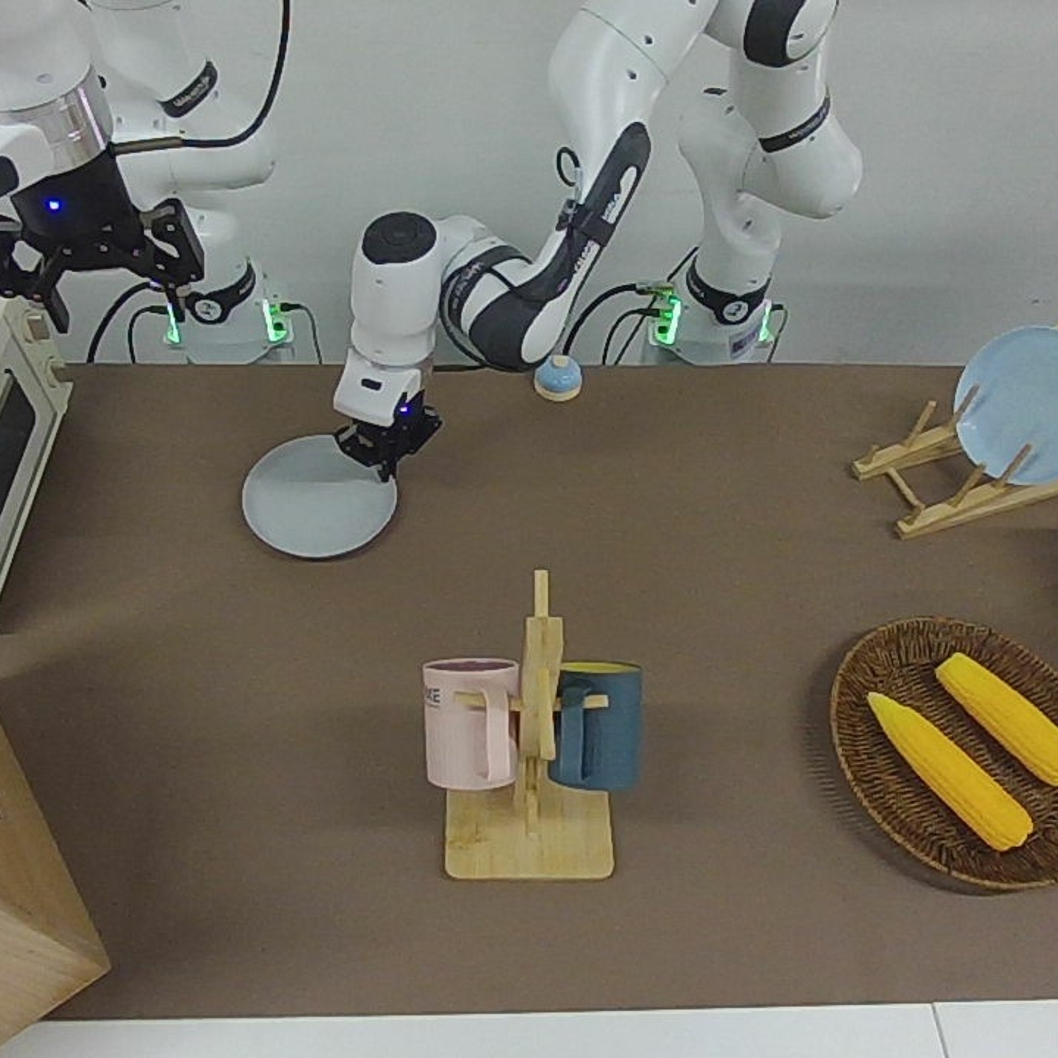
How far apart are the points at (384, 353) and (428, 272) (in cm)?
10.2
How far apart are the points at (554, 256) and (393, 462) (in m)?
0.350
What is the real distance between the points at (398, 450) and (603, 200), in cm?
38.7
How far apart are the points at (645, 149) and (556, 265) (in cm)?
13.6
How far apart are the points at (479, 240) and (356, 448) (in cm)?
28.2
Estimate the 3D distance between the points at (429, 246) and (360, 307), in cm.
9.4
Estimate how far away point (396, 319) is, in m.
0.869
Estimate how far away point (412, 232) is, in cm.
84.1
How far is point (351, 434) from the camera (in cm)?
103.1
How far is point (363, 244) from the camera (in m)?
0.841
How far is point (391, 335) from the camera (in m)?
0.887
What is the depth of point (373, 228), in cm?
84.6
